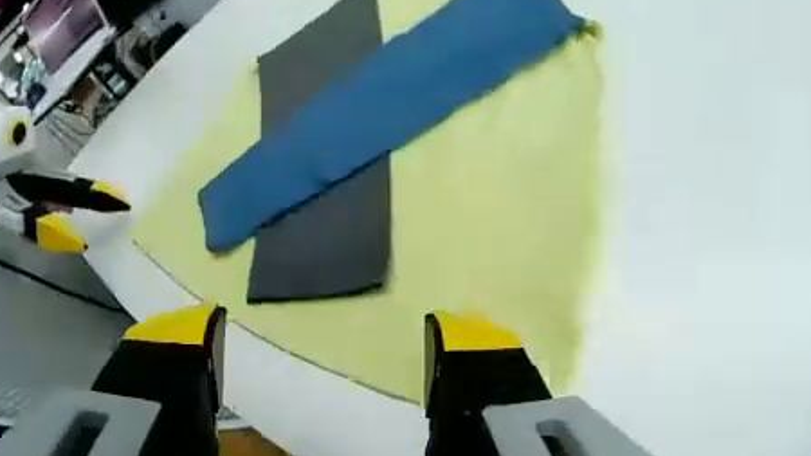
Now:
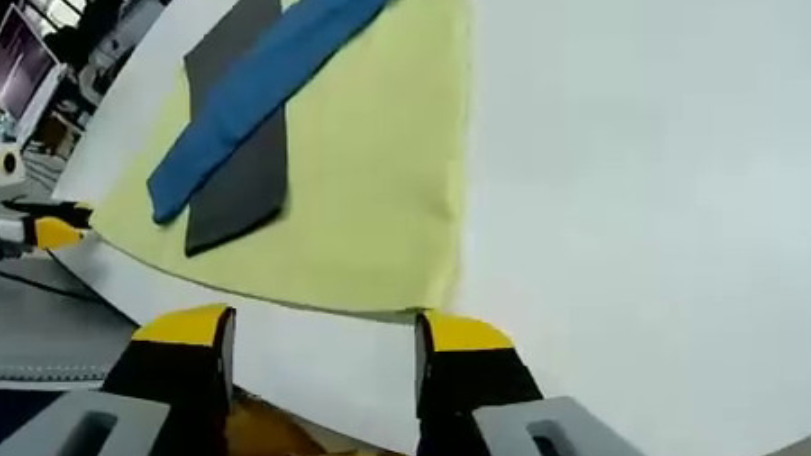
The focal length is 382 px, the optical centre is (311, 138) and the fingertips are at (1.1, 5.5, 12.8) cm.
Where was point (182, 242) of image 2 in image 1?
[244, 283]
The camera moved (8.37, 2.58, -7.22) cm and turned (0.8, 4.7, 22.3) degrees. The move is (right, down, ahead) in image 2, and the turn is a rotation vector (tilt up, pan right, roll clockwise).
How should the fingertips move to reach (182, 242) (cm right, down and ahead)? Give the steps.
Same point in image 1: (244, 283)
Lens distortion: too large to triangulate
Depth ≈ 25.3 cm
Right of the camera ≈ -9.1 cm
Down from the camera ≈ 7.4 cm
From the fingertips = (right, down, depth) - fingertips = (-9.1, 7.4, 25.3) - (1.1, 5.5, 12.8) = (-10.2, 1.9, 12.5) cm
Between the fingers? no
